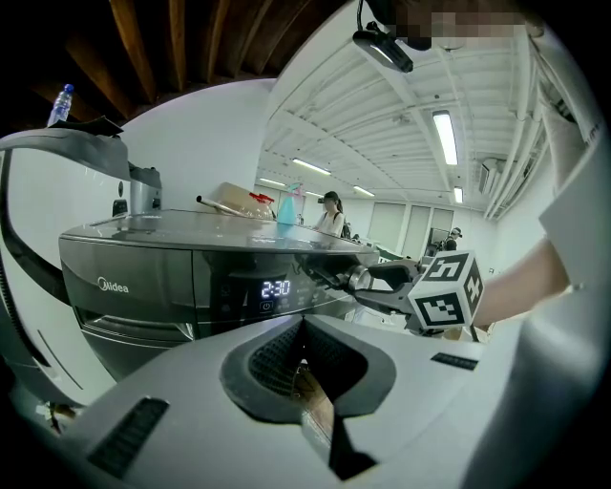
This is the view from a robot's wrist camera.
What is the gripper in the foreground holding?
Nothing that I can see
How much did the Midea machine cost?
I can't tell its price from the photo.
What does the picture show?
A wide-angle view over a gripper's dark jaws shows a grey Midea appliance with a lit panel, a second gripper carrying a marker cube, and people in a white room behind.
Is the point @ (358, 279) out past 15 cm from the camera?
Yes.
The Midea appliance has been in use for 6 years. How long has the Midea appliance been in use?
6 years
